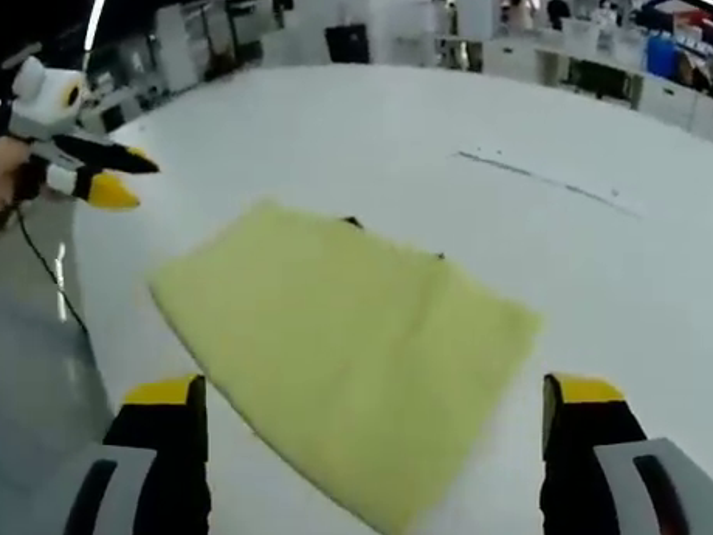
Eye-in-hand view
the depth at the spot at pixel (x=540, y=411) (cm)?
About 19.5 centimetres

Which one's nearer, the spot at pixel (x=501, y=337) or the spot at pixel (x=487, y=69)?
The spot at pixel (x=501, y=337)

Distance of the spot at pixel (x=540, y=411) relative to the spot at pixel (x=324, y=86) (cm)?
About 108.1 centimetres

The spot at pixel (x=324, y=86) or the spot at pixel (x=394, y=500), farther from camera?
The spot at pixel (x=324, y=86)

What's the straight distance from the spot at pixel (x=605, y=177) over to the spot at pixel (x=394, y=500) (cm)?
About 50.9 centimetres

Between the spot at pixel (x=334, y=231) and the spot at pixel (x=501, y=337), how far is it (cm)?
About 21.2 centimetres

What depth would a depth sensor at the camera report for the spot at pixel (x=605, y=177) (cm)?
About 39.0 centimetres

